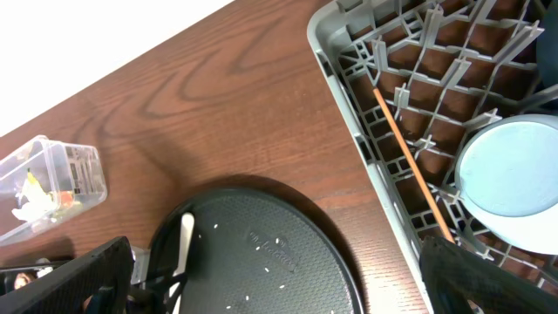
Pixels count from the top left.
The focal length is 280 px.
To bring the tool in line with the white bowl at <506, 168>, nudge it right.
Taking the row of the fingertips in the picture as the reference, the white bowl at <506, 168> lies above it.
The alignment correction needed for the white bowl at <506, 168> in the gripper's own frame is 18.8cm right and 3.4cm down.
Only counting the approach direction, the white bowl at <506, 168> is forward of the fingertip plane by 13.3cm.
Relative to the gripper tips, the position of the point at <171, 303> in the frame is lower.
